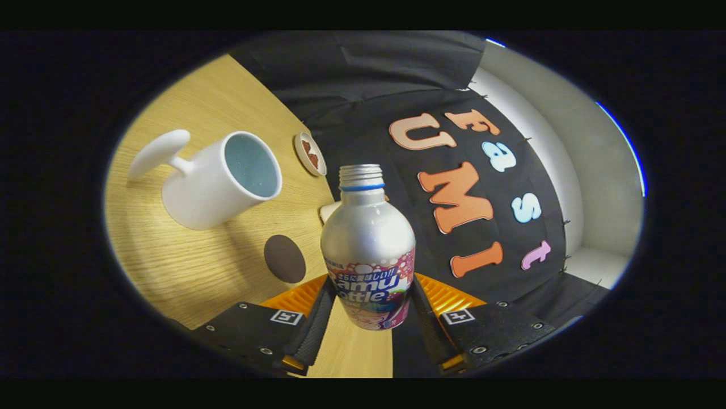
Prompt: Has point column 408, row 107 got more than 1700 mm of space between it and the camera?
Options: Yes | No
Response: No

Prompt: Quick one: point column 481, row 171 or point column 358, row 130, which is farther out from the camera?
Options: point column 481, row 171 | point column 358, row 130
Response: point column 358, row 130

Prompt: What's the depth of point column 363, row 204 in this frame?
Options: 68 mm | 25 mm | 42 mm | 112 mm
Response: 112 mm

Prompt: depth from camera for point column 469, row 159
Options: 181 mm | 734 mm | 365 mm
Response: 734 mm

Prompt: From the camera's viewpoint, is point column 301, row 229 closer in than point column 401, row 124?
Options: No | Yes
Response: Yes

Prompt: how far between point column 301, row 229 and point column 358, row 130
Options: 188 mm | 1249 mm | 354 mm | 665 mm
Response: 665 mm

